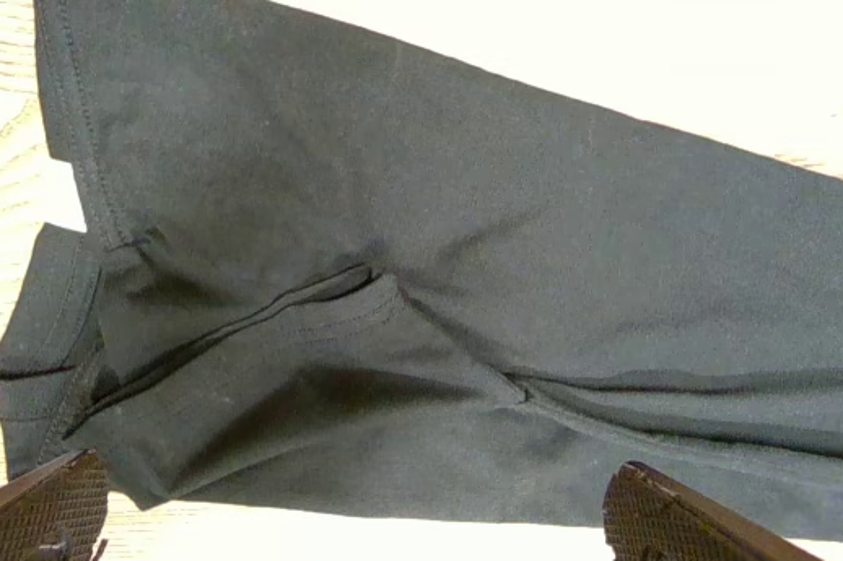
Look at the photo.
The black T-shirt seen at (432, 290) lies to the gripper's right.
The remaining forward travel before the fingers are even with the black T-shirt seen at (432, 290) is 151 mm.
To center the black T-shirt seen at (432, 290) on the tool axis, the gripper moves 34 mm to the right and 35 mm down.
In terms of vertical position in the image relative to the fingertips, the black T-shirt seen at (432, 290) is further up.
